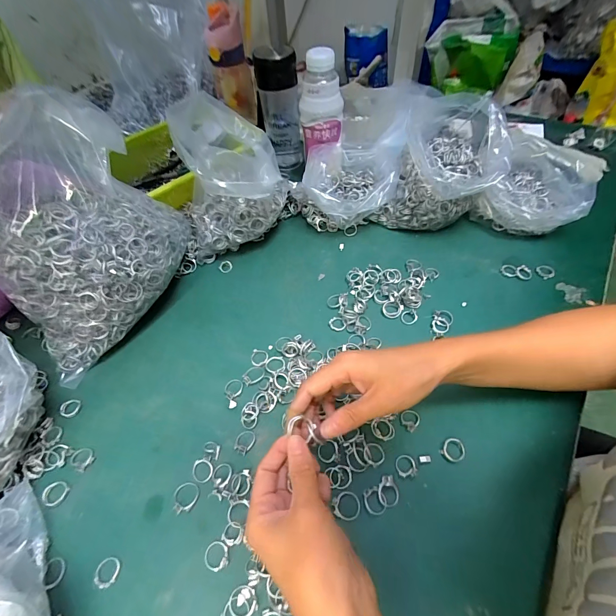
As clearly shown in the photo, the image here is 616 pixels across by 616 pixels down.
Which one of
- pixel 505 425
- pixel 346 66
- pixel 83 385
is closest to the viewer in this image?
pixel 505 425

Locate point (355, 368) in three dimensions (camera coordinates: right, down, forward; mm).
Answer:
(37, 48, 262)

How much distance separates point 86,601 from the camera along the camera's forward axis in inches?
10.93

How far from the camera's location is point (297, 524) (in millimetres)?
207

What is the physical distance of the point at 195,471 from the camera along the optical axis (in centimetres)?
33.1

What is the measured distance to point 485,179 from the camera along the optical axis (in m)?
0.434

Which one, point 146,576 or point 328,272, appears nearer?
point 146,576

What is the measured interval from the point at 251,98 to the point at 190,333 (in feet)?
2.056

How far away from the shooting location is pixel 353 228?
1.735 ft

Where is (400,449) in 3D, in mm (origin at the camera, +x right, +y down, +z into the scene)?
(92, 140, 333)

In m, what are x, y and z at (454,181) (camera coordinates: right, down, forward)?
(0.200, -0.173, 0.458)

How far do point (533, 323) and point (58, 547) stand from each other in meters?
0.477

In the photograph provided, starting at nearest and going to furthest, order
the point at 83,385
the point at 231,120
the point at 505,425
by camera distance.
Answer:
the point at 505,425, the point at 83,385, the point at 231,120

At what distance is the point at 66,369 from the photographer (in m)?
0.399

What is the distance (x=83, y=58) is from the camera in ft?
4.518

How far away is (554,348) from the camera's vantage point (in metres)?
0.290

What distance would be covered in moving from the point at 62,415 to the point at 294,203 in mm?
428

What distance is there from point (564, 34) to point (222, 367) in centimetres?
188.3

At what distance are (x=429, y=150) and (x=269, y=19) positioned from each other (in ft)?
2.020

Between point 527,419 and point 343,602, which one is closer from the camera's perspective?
point 343,602

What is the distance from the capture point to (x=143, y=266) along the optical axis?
0.373 meters

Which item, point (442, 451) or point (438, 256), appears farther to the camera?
point (438, 256)

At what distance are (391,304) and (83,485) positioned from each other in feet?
1.275
